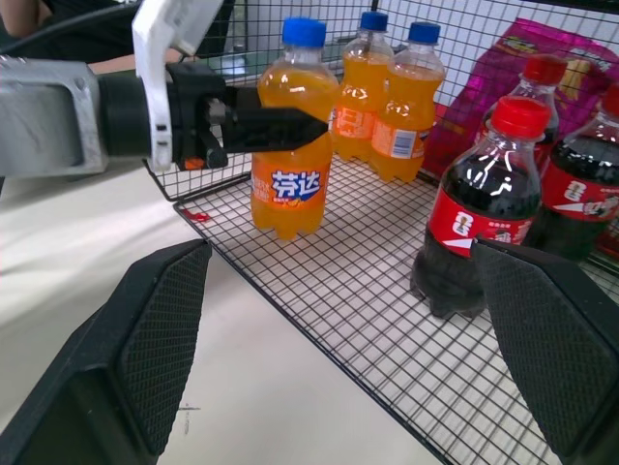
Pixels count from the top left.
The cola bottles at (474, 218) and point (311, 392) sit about fourteen centimetres from each other.
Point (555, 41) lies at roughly forty-one centimetres from the camera.
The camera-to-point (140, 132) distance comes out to twenty centimetres.
